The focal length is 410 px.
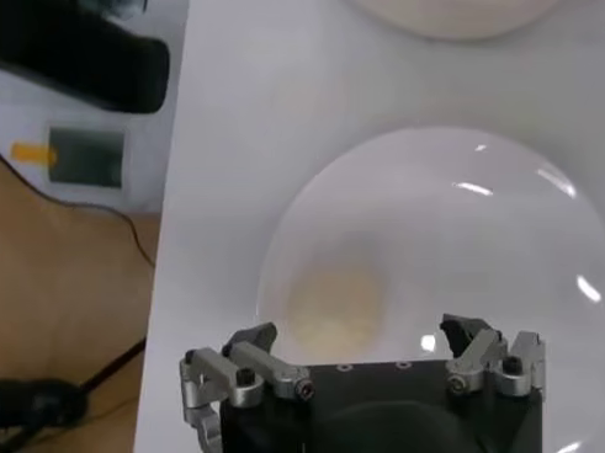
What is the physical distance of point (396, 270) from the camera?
1.158 ft

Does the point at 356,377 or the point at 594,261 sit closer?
the point at 356,377

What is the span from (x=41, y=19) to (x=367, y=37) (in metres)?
0.621

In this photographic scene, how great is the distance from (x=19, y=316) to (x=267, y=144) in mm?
1092

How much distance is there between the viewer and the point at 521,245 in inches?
13.62

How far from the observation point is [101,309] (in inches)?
44.10

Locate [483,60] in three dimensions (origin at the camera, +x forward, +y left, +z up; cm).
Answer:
(36.8, -17.0, 15.5)

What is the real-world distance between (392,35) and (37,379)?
1227mm

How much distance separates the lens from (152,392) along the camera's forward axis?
14.22 inches

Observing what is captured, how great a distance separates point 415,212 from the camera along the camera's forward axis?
35.3cm

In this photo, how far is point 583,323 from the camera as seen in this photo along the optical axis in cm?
33.7

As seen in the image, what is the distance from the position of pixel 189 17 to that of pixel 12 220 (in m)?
1.025

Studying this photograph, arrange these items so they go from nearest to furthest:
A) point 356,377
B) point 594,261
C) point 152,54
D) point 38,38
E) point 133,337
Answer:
point 356,377 < point 594,261 < point 38,38 < point 152,54 < point 133,337

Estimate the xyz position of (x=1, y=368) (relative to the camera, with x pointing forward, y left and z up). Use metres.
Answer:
(1.131, 0.790, -0.376)

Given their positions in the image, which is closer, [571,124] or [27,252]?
[571,124]

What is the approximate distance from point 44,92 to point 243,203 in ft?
2.555

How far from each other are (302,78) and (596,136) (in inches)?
11.01

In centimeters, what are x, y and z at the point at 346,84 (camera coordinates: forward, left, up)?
(37.5, -4.2, 13.1)

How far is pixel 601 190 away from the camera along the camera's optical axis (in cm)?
35.0

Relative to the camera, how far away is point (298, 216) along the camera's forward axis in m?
0.349

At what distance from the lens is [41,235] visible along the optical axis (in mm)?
1140

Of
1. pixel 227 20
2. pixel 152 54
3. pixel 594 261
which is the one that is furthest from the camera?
pixel 152 54

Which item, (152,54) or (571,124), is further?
(152,54)
